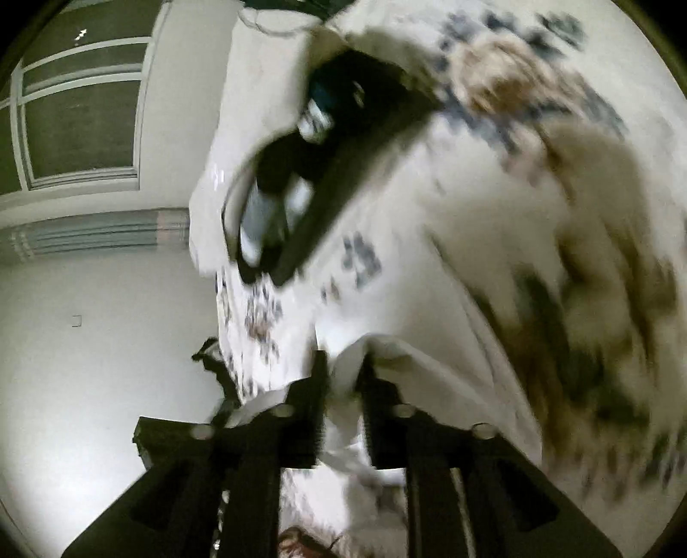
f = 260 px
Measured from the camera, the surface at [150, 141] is ninety-nine centimetres away.
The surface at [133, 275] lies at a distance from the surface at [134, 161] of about eighty-nine centimetres.
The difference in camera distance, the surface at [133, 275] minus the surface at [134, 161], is fifty centimetres.
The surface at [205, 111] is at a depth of ninety-eight centimetres.
